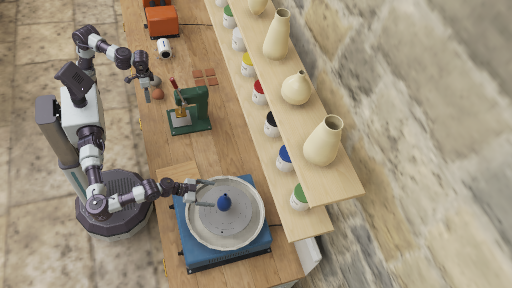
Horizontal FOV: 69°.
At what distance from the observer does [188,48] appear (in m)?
2.785

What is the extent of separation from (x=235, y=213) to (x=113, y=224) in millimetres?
1163

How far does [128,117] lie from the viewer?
3434 millimetres

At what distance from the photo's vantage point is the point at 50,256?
8.835 ft

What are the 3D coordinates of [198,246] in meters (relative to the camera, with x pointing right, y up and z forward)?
(-0.290, -0.517, 1.868)

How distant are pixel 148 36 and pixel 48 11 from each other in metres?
2.028

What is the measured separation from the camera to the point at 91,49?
1794 millimetres

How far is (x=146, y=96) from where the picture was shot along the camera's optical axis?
5.999 feet

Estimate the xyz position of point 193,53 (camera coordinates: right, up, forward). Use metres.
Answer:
(-0.466, 0.675, 2.763)

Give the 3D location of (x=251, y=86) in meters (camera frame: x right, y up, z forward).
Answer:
(-0.023, 0.294, 1.896)

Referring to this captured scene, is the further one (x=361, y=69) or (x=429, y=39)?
(x=361, y=69)

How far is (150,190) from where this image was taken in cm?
162.5

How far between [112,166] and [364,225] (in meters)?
2.398

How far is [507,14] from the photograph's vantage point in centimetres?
70.6

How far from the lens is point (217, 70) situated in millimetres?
2701

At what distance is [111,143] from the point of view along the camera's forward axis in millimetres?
3263

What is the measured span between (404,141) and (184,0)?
8.376 ft

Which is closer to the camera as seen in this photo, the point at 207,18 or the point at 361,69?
the point at 361,69

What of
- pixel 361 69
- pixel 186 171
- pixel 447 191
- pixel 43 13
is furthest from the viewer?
pixel 43 13

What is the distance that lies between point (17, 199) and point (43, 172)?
27.5 centimetres

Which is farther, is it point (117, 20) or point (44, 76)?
point (117, 20)

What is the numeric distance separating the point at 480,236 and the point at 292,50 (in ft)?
3.288

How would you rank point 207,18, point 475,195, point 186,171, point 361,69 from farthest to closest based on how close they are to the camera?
1. point 207,18
2. point 186,171
3. point 361,69
4. point 475,195
